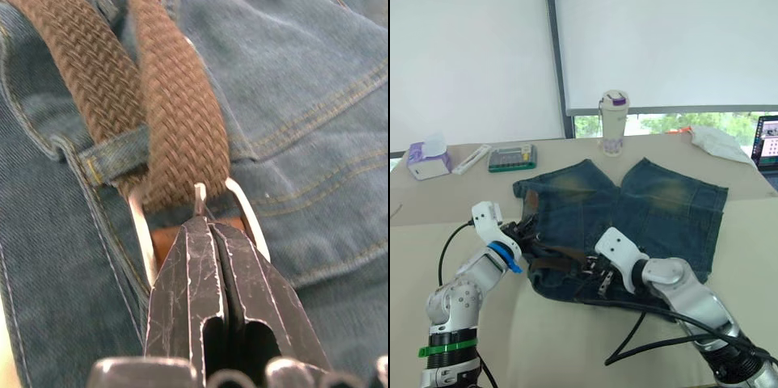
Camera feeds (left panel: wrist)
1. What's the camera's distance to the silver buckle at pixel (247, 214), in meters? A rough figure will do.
The silver buckle at pixel (247, 214) sits about 0.10 m away.
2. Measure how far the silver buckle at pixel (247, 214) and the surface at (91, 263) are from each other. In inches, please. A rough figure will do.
2 in or so.
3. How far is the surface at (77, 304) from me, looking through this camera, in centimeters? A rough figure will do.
Depth: 11 cm.
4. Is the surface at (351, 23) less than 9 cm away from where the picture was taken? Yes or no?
no
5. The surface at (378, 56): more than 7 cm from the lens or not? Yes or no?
yes
